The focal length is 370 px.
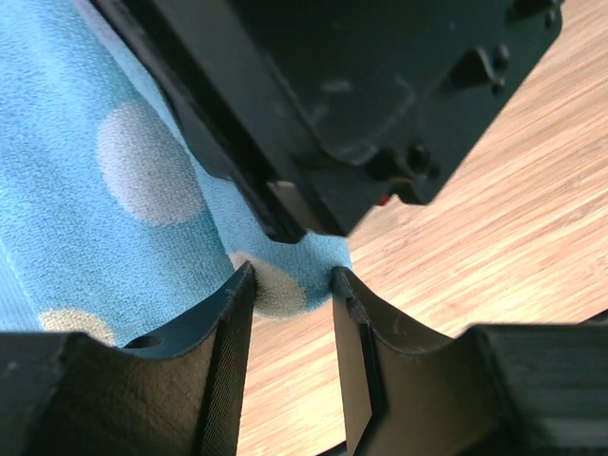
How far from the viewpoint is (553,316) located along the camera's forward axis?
197 mm

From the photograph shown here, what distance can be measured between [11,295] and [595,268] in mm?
269

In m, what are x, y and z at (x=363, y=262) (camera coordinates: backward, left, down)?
(-0.176, -0.027, 0.015)

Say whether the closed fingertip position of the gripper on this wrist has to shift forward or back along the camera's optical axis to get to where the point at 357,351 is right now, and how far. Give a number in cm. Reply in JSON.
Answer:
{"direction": "back", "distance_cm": 5.9}

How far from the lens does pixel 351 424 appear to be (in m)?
0.102

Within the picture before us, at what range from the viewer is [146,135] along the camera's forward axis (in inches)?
5.50

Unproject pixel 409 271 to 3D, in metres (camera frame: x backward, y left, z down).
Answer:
(-0.180, -0.051, 0.020)

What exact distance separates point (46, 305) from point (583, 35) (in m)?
0.243

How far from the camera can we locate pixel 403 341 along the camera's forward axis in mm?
76

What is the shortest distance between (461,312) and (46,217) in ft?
0.629

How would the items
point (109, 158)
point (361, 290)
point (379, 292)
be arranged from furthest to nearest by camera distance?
point (379, 292), point (109, 158), point (361, 290)

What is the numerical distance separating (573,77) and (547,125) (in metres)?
0.021

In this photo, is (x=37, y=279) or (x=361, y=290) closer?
(x=361, y=290)

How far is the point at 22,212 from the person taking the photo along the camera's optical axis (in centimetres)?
13.8

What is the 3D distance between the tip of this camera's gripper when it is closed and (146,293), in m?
0.064

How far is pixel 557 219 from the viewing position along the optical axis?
0.581ft

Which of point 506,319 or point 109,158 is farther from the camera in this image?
point 506,319

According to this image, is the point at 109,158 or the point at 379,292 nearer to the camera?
the point at 109,158

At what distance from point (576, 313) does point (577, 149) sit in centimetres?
9.1

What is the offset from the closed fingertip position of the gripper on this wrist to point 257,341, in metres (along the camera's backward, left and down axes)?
(-0.036, 0.020, 0.037)

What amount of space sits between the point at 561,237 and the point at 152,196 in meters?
0.190

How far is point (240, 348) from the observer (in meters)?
0.112

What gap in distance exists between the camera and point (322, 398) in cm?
20.2

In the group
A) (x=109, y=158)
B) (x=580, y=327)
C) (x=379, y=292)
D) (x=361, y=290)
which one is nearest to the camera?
(x=580, y=327)

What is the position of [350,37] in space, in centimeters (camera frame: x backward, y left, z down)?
(-3.4, -0.4, -1.7)

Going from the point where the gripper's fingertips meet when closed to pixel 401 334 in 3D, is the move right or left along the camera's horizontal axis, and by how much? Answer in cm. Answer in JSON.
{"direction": "right", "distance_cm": 2.4}

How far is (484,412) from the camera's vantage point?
0.038 m
